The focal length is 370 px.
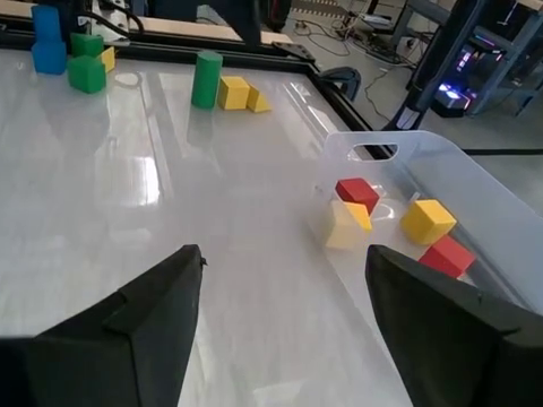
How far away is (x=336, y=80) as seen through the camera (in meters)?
0.588

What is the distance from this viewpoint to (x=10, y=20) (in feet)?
1.531

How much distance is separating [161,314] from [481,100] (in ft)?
11.168

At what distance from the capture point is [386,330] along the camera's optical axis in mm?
96

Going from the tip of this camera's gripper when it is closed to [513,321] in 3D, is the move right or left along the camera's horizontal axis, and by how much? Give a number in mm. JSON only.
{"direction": "right", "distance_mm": 38}

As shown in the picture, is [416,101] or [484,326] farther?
[416,101]

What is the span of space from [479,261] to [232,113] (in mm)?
317

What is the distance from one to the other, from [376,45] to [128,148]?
3984 mm

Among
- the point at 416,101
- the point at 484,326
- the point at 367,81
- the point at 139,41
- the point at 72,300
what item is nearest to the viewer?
the point at 484,326

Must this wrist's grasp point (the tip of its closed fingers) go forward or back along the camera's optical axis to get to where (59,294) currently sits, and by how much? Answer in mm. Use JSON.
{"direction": "forward", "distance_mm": 126}

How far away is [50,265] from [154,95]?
0.902ft

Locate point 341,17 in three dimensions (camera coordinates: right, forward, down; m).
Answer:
(0.761, 4.111, -2.055)

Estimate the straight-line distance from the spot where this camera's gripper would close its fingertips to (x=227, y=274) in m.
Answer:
0.184

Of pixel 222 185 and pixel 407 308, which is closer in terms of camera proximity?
pixel 407 308

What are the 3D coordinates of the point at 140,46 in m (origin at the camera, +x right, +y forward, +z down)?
(-0.187, 0.512, -0.224)

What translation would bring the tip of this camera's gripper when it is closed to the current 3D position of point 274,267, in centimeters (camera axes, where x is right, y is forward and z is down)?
(-0.1, 19.4, 3.4)

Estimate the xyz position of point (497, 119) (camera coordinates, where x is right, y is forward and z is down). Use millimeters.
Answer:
(1869, 3181, -701)

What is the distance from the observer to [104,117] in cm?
39.6

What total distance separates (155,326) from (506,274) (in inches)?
13.84

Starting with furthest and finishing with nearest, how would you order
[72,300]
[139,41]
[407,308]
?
1. [139,41]
2. [72,300]
3. [407,308]

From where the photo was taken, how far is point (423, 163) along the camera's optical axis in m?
0.380

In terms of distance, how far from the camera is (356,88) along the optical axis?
61.3cm

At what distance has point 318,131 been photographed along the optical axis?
1.603 ft

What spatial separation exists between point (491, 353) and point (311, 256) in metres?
0.263

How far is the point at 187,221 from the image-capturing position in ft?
1.033

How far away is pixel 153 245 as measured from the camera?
286 millimetres

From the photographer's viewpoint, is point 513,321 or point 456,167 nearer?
point 513,321
